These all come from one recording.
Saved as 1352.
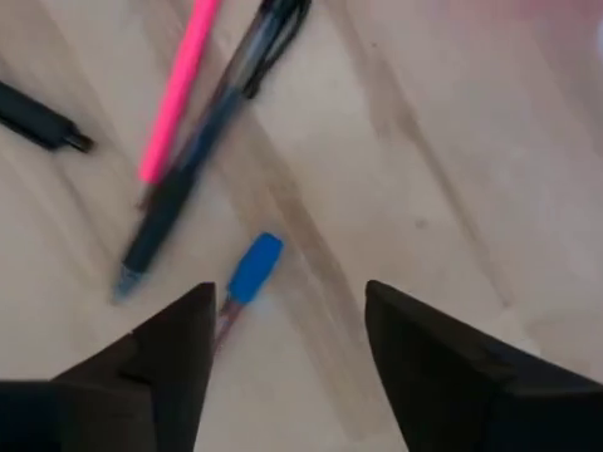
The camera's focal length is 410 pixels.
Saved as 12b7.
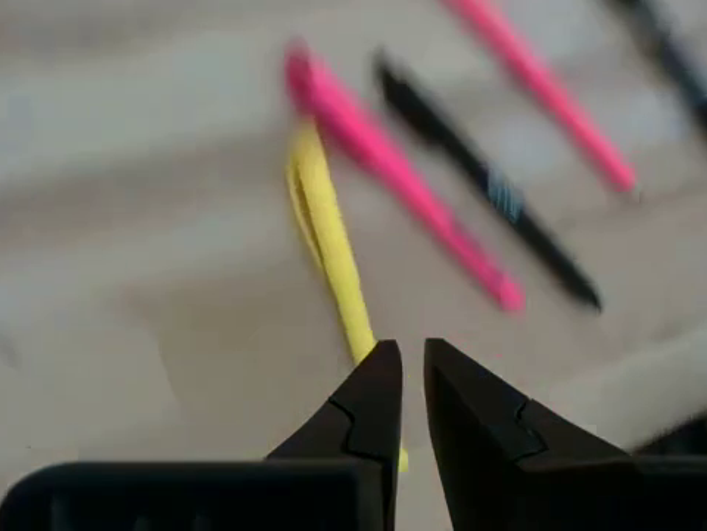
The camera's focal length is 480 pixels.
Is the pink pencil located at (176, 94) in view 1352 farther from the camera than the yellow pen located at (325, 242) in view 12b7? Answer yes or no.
no
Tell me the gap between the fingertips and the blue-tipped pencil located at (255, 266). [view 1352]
approximately 29 mm
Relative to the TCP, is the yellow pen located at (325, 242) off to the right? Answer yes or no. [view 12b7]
no
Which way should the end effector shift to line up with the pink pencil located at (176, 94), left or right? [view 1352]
left
